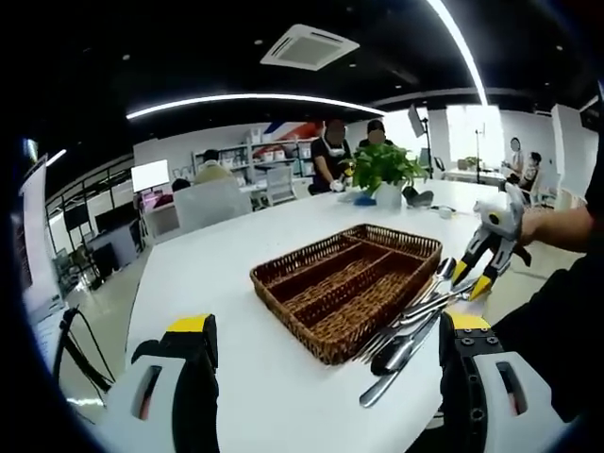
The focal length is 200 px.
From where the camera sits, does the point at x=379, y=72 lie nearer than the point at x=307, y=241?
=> Nope
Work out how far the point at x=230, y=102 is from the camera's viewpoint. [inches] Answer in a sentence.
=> I'd estimate 120.1 in.
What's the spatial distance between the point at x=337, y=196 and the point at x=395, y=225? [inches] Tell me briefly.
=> About 23.2 in, straight-line.
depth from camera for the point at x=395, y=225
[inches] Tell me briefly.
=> 25.5 in, roughly.
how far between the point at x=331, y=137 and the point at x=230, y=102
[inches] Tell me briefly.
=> Close to 115.8 in.
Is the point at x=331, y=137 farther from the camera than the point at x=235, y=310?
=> Yep
